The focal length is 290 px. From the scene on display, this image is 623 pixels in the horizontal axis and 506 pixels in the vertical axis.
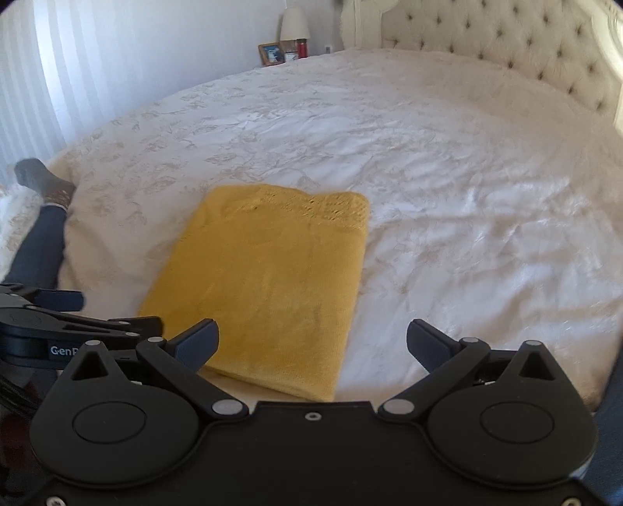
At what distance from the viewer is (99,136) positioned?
59.5 cm

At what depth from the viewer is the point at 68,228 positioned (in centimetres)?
34.8

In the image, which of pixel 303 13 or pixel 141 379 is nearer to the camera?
pixel 141 379

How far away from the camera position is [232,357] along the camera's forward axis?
220 mm

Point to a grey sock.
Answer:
(37, 177)

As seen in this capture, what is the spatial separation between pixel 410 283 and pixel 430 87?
2.709 ft

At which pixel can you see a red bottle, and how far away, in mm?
(301,48), 1309 mm

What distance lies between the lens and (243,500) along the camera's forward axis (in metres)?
0.033

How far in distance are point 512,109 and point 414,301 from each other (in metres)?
0.822

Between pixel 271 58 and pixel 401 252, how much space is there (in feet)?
5.812

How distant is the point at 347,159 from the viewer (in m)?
0.437

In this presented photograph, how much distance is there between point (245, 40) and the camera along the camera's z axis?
4.484 ft

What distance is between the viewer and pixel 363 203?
1.128 feet

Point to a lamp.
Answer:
[294,23]

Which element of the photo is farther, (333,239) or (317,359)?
(333,239)

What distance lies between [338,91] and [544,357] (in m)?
0.827

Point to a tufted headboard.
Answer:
(506, 42)

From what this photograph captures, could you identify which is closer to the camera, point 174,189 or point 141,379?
point 141,379

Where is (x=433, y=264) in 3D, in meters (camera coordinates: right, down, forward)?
(0.120, 0.006, 0.284)

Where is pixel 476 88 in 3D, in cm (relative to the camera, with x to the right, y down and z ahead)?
(54.6, -59.1, 76.0)

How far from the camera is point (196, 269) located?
287 mm
